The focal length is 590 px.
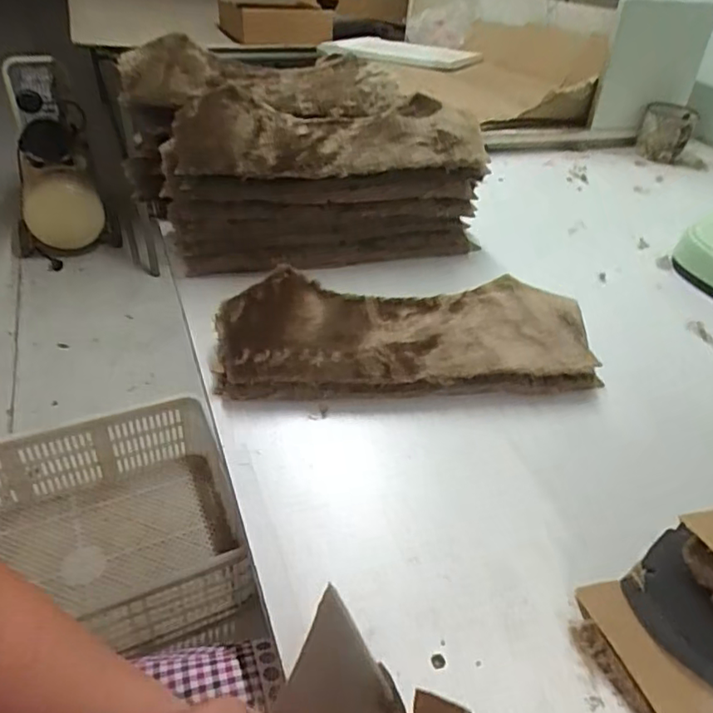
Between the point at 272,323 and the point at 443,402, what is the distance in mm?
169

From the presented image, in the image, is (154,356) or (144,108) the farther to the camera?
(154,356)

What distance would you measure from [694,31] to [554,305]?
80.7 cm

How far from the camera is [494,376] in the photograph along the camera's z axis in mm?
526

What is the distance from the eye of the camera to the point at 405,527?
0.43 m

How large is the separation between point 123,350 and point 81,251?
458 mm

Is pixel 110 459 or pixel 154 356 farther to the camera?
pixel 154 356

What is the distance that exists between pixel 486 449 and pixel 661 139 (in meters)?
0.84

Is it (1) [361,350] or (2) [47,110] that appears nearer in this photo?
(1) [361,350]

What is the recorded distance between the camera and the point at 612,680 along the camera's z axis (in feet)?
1.16

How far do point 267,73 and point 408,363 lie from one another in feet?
1.56

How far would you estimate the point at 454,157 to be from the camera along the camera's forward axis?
2.245 feet

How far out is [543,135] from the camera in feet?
3.43

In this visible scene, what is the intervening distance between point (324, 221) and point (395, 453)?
30.1 cm

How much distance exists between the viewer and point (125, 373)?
5.044 ft

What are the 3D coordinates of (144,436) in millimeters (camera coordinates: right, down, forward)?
(-454, 172, 1256)

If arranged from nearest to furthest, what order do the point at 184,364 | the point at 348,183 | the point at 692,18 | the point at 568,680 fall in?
1. the point at 568,680
2. the point at 348,183
3. the point at 692,18
4. the point at 184,364

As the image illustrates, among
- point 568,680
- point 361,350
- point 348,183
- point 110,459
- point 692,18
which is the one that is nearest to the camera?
point 568,680

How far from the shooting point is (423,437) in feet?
1.61

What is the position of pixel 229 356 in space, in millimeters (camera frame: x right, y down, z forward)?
(-110, 0, 508)

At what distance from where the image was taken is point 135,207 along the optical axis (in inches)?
70.37

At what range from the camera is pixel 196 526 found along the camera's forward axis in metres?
1.21

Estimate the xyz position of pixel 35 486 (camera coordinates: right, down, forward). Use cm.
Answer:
(-66.0, 26.7, 120.7)
